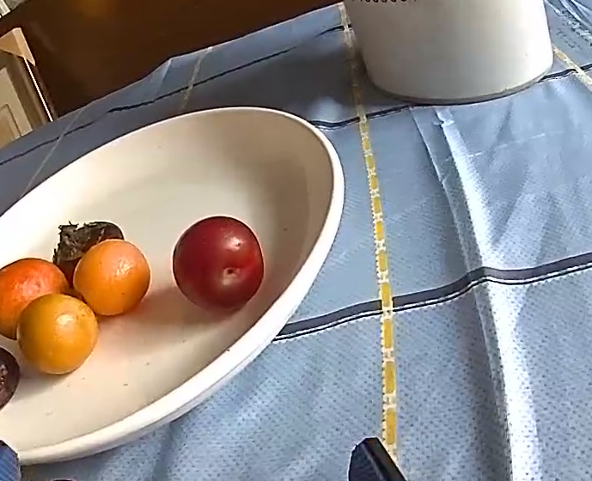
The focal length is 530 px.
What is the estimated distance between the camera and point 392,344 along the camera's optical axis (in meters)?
0.20

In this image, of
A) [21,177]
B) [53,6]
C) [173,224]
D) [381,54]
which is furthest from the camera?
[53,6]

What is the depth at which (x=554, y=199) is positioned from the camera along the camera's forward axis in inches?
8.99

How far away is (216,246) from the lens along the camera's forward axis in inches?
8.28

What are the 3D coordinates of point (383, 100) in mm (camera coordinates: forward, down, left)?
(351, -95, -62)

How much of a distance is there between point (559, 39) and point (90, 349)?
381 millimetres

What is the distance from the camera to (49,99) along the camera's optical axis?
43.76 inches

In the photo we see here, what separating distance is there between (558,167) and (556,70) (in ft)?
0.39

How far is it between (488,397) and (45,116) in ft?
3.83

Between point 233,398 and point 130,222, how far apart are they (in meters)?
0.16

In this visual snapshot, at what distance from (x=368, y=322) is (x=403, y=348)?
0.067 feet

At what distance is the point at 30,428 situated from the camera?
20.4 cm

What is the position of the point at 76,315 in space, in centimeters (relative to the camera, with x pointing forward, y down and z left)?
(21.9, 3.3, 9.7)

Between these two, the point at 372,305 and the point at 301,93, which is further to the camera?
the point at 301,93

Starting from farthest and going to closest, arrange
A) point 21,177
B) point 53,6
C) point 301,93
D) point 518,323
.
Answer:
point 53,6 > point 21,177 > point 301,93 > point 518,323

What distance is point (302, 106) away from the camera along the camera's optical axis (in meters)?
0.38

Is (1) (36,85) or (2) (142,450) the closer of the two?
(2) (142,450)

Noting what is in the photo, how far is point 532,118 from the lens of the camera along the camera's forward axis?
286mm

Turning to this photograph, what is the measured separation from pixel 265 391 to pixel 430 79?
0.22 metres

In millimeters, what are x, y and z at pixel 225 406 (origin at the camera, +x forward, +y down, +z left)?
(198, 65, 26)

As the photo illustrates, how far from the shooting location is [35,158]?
1.680 ft

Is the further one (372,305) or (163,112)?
(163,112)

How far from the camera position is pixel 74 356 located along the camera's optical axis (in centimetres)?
21.7
